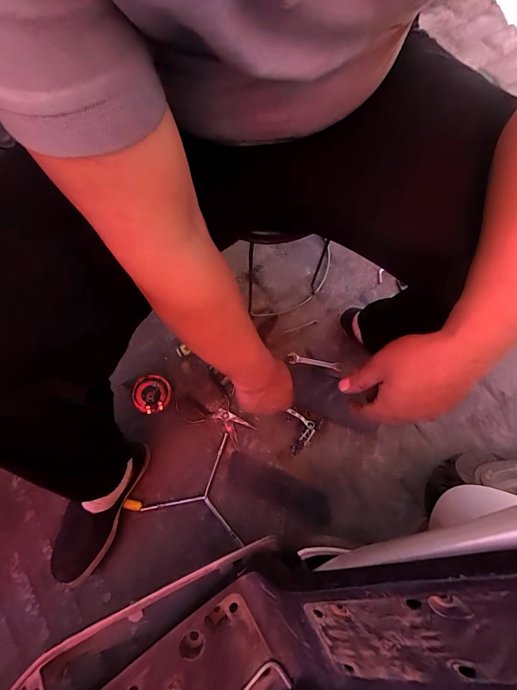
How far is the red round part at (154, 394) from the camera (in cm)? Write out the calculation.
Opposite edges: (131, 394), (171, 394)
Physical span parallel to the image plane ≈ 9.2 cm
Span in pixels = 171 - 131 = 40 px
Focal length ≈ 320 px
Depth = focal length · physical span / span in pixels = 320 · 9.2 / 40 = 73.6 cm
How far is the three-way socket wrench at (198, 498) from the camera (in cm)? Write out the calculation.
Opposite edges: (124, 508), (226, 434)
Physical span parallel to the image plane ≈ 26.8 cm
Span in pixels = √((226 - 124)² + (508 - 434)²) = 126 px
Depth = focal length · physical span / span in pixels = 320 · 26.8 / 126 = 68.1 cm
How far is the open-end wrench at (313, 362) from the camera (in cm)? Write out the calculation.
Opposite edges: (286, 357), (340, 366)
Physical span parallel to the image plane ≈ 13.5 cm
Span in pixels = √((340 - 286)² + (366 - 357)²) = 55 px
Depth = focal length · physical span / span in pixels = 320 · 13.5 / 55 = 78.5 cm
